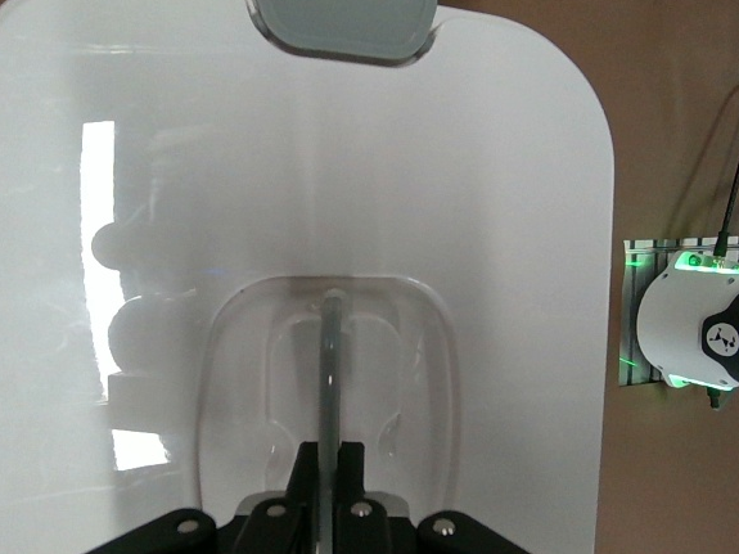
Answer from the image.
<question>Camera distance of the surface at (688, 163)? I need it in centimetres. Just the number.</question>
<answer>65.4</answer>
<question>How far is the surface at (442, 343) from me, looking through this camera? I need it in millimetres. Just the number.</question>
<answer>210</answer>
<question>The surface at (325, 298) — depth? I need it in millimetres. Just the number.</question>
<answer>183</answer>
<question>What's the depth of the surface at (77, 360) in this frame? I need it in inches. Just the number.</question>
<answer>6.8</answer>
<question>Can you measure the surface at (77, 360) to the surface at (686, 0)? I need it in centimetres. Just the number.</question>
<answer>76.5</answer>
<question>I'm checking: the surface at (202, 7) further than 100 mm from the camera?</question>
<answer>Yes.</answer>
